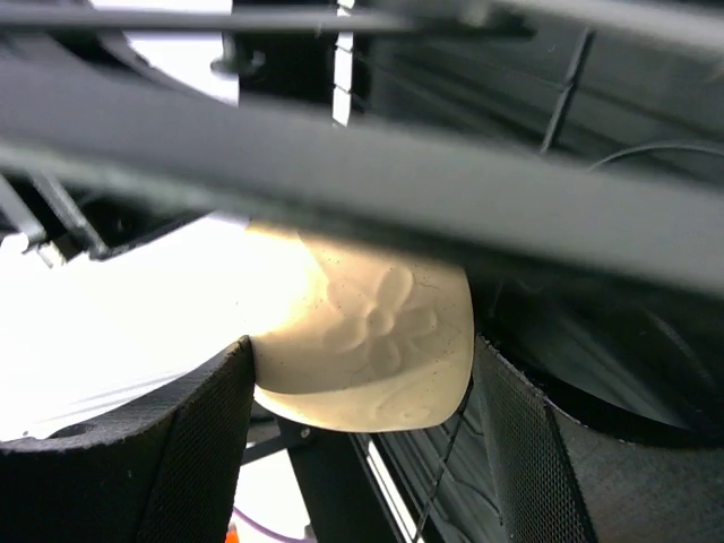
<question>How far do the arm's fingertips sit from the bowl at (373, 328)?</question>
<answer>Estimated at 1.8cm.</answer>
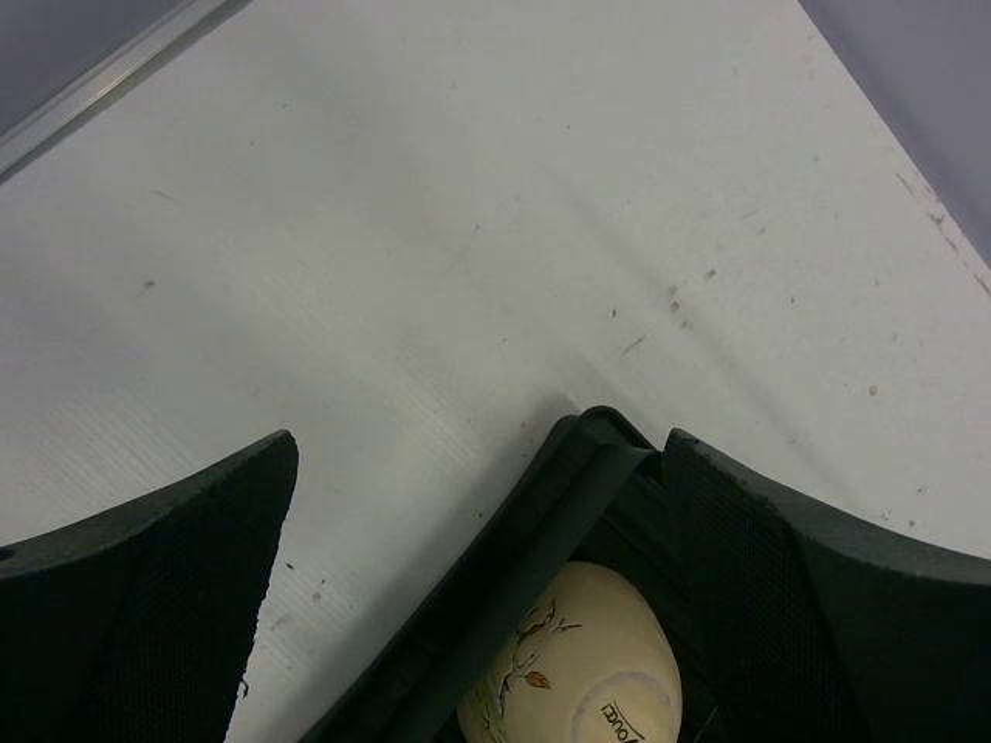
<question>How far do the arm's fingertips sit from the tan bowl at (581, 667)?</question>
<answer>Estimated at 15.0cm.</answer>
